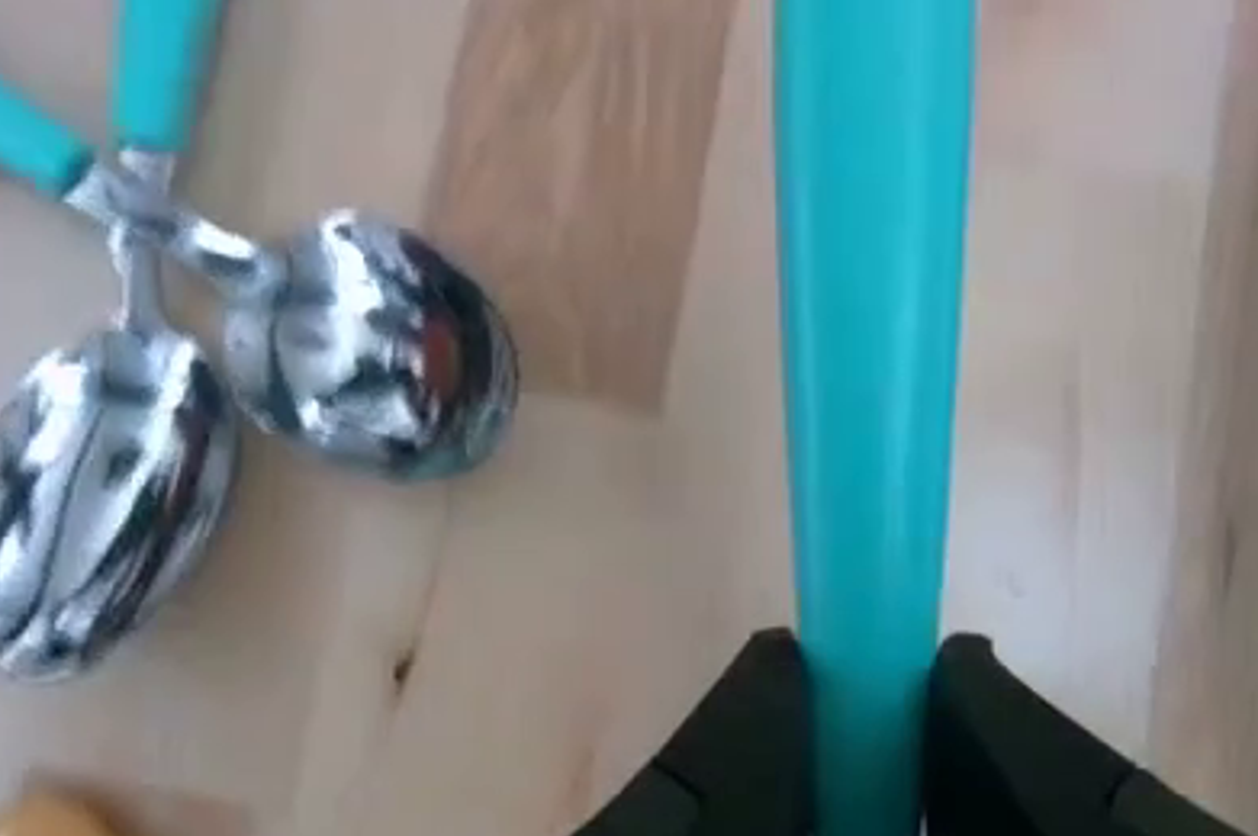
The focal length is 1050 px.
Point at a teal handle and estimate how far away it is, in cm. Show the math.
Position in the image: (863, 708)
Edges: (789, 419), (950, 419)
Span in the image = 950 - 789 = 161 px
Real span ≈ 1.4 cm
Distance from the camera = focal length * real span / span in the image = 1050 * 1.4 / 161 = 9.1 cm
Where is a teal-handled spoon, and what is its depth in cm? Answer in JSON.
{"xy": [863, 307], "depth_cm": 8.3}
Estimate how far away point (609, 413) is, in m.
0.174
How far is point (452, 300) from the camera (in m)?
0.159
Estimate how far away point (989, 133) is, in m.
0.182
